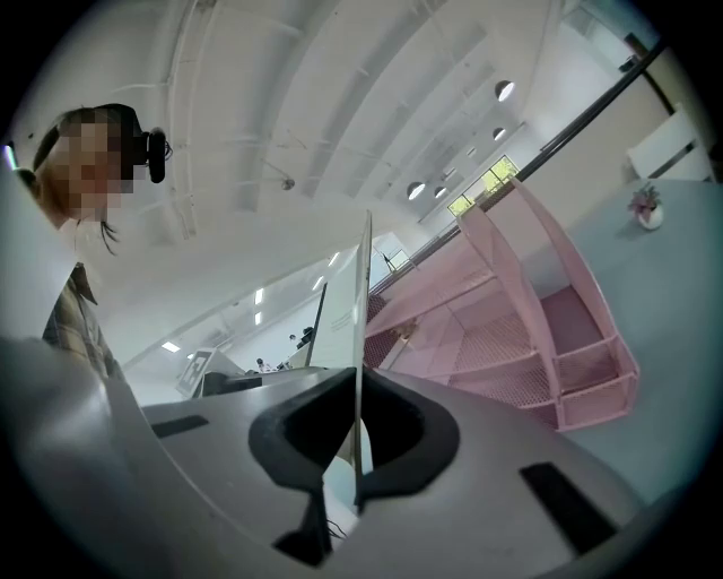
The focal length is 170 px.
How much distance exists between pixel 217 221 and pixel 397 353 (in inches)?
130.69

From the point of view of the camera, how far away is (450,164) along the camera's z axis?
443.4 cm

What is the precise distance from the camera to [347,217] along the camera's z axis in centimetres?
432.8

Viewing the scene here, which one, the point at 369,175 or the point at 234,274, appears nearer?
the point at 234,274

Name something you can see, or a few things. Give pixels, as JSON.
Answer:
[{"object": "notebook", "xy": [364, 328]}, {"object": "organizer", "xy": [531, 328]}]

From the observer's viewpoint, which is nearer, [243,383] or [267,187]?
[243,383]

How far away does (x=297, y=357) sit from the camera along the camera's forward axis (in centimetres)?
153.4

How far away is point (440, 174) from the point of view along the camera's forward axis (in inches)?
190.63

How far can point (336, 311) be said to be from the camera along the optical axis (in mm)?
153

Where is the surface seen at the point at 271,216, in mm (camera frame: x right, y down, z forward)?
(-1816, -1377, 3050)

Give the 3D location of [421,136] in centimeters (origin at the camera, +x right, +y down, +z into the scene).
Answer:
(148.6, -371.8, 332.2)

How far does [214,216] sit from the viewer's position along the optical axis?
7.006 feet

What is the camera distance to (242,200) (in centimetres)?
238.2

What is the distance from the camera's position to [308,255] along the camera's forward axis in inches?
143.88

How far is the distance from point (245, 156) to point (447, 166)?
5.556 m

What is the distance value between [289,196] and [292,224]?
599 millimetres

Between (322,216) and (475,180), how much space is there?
16.613 ft

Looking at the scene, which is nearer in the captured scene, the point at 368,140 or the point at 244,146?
the point at 244,146
